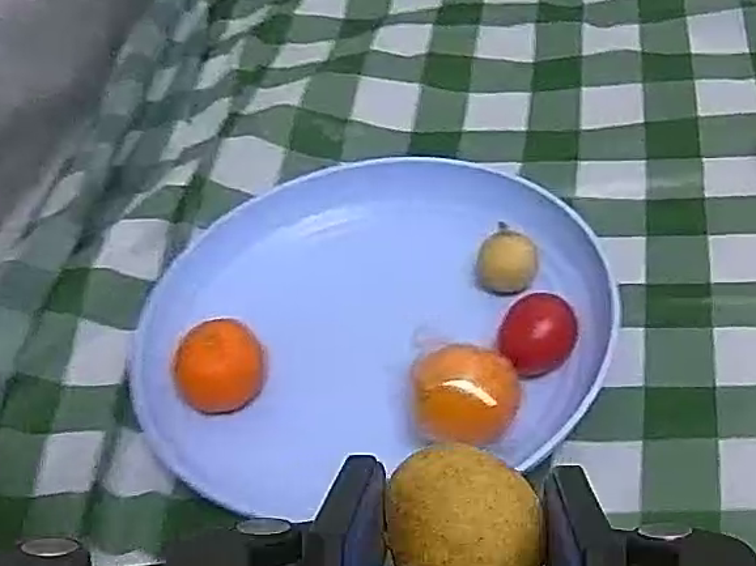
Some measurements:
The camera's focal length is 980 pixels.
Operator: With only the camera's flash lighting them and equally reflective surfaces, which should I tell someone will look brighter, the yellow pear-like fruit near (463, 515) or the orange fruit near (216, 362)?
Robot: The yellow pear-like fruit.
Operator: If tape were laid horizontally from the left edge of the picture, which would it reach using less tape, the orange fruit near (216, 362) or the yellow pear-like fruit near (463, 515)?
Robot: The orange fruit.
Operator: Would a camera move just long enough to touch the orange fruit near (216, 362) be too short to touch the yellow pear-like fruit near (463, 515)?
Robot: No.
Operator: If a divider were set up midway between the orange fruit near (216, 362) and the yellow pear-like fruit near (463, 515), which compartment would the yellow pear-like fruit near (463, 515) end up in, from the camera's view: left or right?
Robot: Right.
